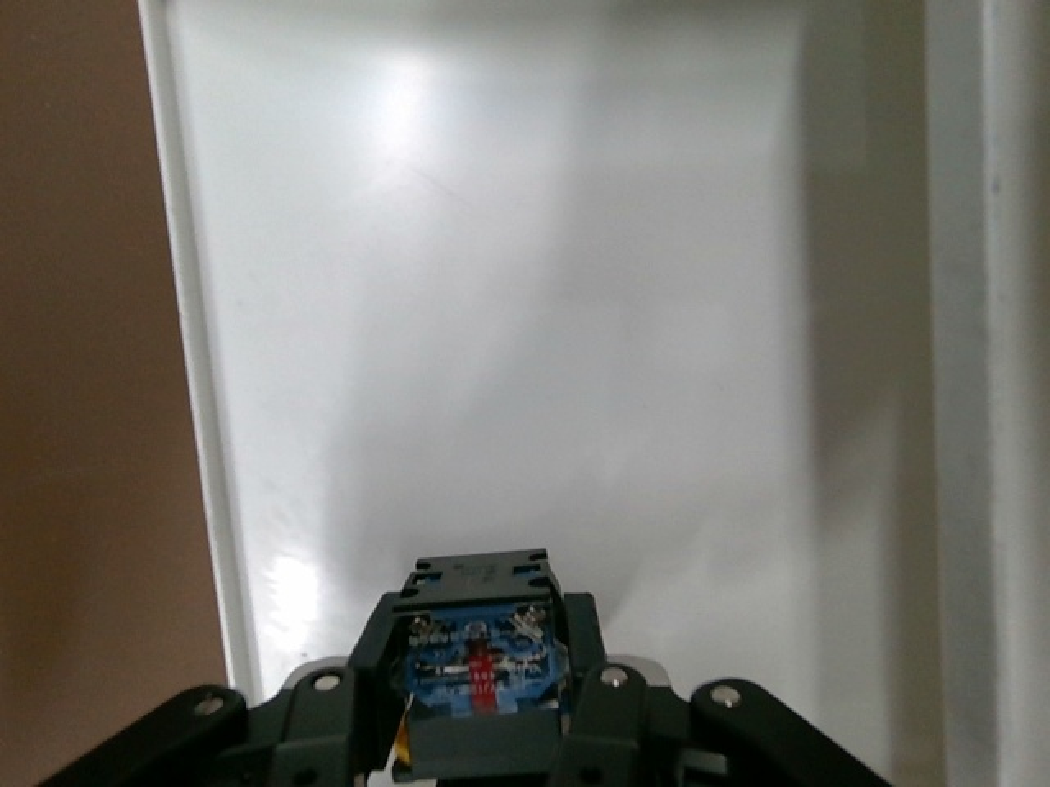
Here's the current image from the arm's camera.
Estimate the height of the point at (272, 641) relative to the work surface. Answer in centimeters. 14 centimeters.
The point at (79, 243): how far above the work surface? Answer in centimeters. 0 centimeters.
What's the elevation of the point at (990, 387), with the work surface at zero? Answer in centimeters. 22 centimeters.
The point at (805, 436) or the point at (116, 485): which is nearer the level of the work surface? The point at (116, 485).
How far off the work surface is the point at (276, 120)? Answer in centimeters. 15 centimeters.
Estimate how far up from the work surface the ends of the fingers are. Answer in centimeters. 15 centimeters.
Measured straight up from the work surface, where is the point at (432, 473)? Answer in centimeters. 14 centimeters.
